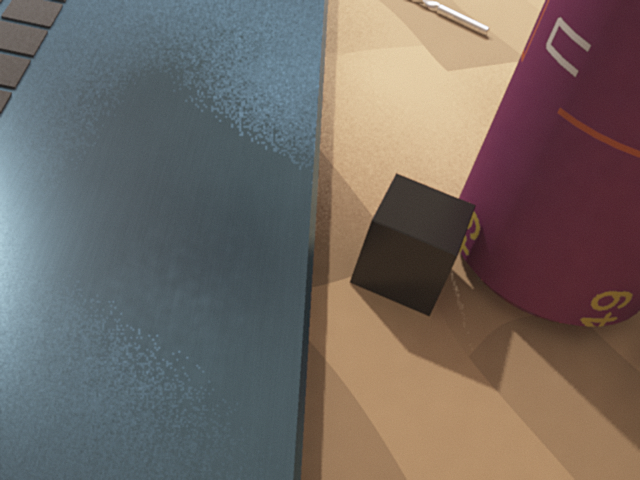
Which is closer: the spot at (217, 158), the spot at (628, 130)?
the spot at (628, 130)
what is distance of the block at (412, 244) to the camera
roughly 219 millimetres
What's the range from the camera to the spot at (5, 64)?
roughly 253 millimetres
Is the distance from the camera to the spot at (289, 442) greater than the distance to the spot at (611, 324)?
no
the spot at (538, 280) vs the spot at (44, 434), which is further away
the spot at (538, 280)
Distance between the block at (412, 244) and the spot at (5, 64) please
roughly 137 millimetres
